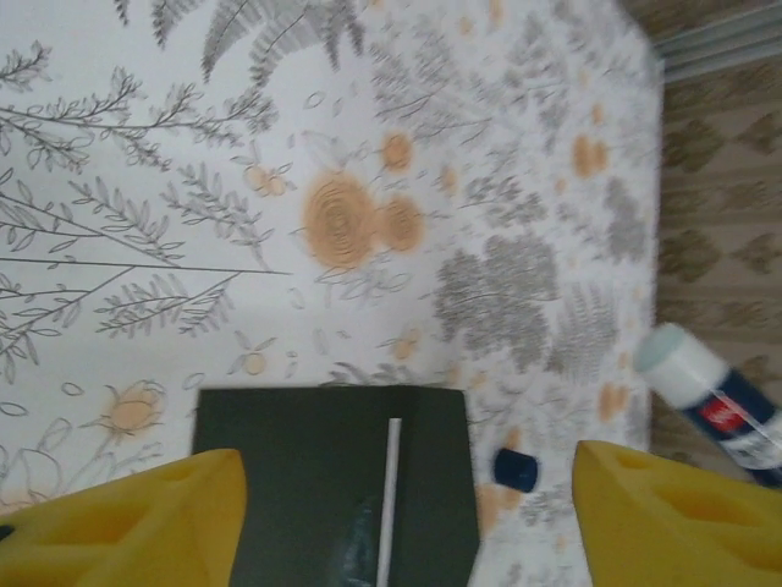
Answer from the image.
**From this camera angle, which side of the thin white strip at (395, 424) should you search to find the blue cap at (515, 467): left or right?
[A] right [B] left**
[A] right

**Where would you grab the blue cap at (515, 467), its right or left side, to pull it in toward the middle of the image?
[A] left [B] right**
[A] left

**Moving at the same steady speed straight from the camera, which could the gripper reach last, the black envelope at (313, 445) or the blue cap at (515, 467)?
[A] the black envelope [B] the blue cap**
[B] the blue cap

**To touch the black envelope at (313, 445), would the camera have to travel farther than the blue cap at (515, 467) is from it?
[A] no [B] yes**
[A] no

